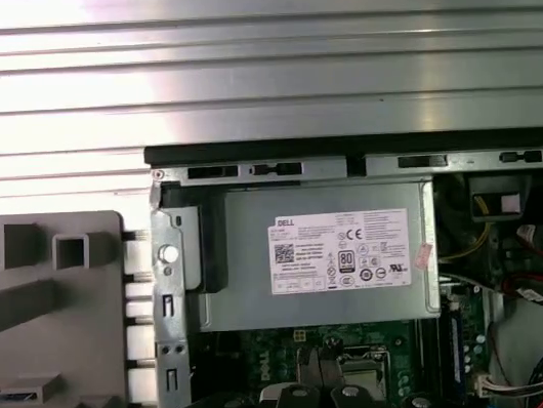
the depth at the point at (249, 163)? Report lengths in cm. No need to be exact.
It's about 22 cm away.
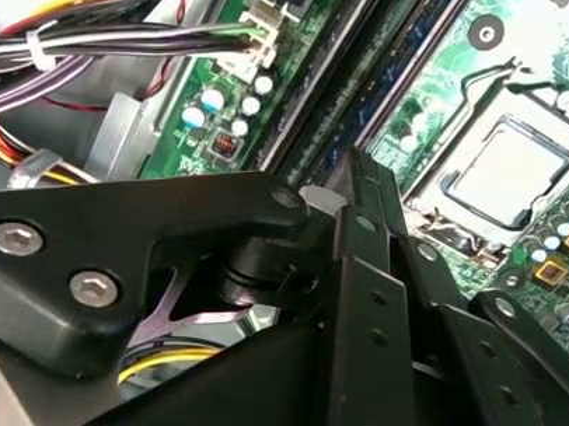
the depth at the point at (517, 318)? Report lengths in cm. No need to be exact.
It's about 12 cm away.
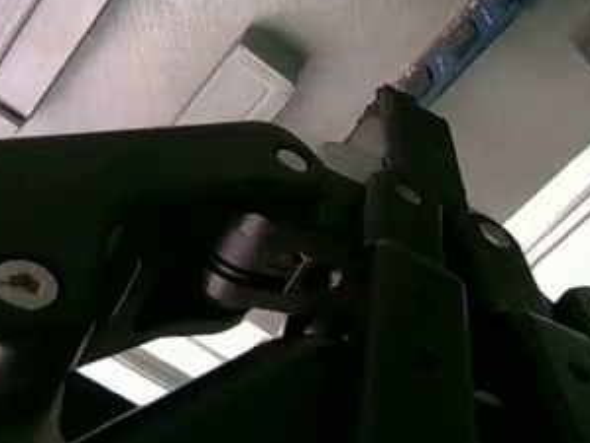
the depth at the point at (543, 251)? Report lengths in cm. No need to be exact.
It's about 23 cm away.
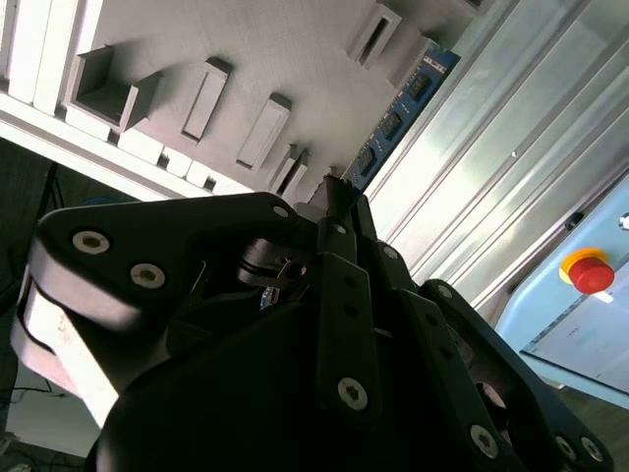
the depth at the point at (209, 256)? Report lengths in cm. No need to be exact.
It's about 10 cm away.
